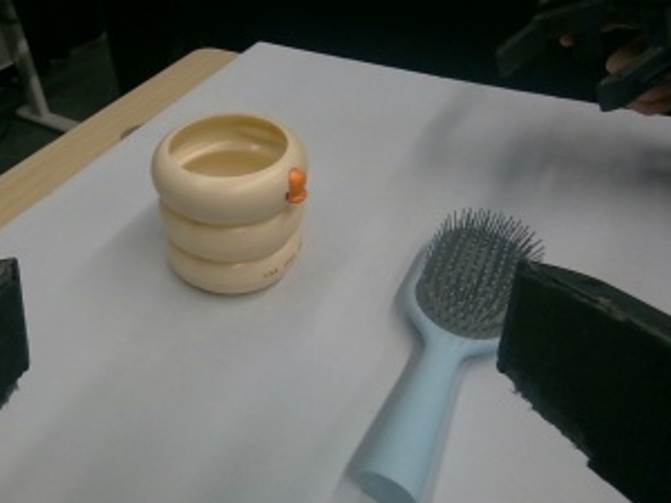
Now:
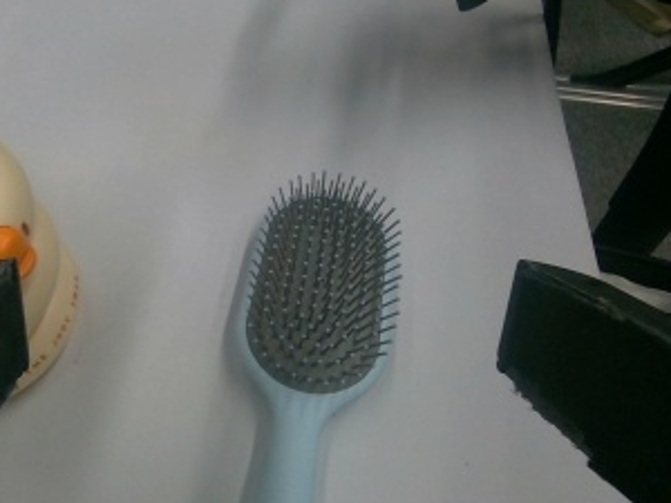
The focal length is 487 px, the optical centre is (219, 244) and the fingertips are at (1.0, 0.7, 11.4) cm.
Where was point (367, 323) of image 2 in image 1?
[506, 304]
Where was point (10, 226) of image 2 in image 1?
[300, 172]
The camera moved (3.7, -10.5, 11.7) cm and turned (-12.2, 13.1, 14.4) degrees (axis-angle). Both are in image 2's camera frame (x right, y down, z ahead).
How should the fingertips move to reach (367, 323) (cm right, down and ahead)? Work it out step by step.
Same point in image 1: (506, 304)
Lens distortion: small
Corrected for the turn = (506, 304) rotated by (12.2, -13.1, -14.4) degrees = (367, 146)
Shift in y = 146 - 323 = -177 px
Pixels from centre = 146 - 244 = -98 px
Depth = (focal length * move down - pixels from centre * move ahead) / shift = (487 * (-10.5) - (-98) * 11.7) / (-177) = (-5113.5 - (-1146.6)) / (-177) = -3966.9 / (-177) = 22.4 cm
Right of the camera = (x - centre x) * depth / focal length = (367 - 219) * 22.4 / 487 = 6.8 cm
Down from the camera = (y - centre y) * depth / focal length = (323 - 244) * 22.4 / 487 = 3.6 cm
From the fingertips = (right, down, depth) - fingertips = (6.8, 3.6, 22.4) - (1.0, 0.7, 11.4) = (5.8, 2.9, 11.0) cm
Between the fingers? no
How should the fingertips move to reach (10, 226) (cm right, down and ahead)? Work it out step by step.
Same point in image 1: (300, 172)
Lens distortion: small
Corrected for the turn = (300, 172) rotated by (12.2, -13.1, -14.4) degrees = (155, 58)
Shift in y = 58 - 226 = -168 px
Pixels from centre = 58 - 244 = -186 px
Depth = (focal length * move down - pixels from centre * move ahead) / shift = (487 * (-10.5) - (-186) * 11.7) / (-168) = (-5113.5 - (-2176.2)) / (-168) = -2937.3 / (-168) = 17.5 cm
Right of the camera = (x - centre x) * depth / focal length = (10 - 219) * 17.5 / 487 = -7.5 cm
Down from the camera = (y - centre y) * depth / focal length = (226 - 244) * 17.5 / 487 = -0.6 cm
From the fingertips = (right, down, depth) - fingertips = (-7.5, -0.6, 17.5) - (1.0, 0.7, 11.4) = (-8.5, -1.3, 6.1) cm
Between the fingers? no
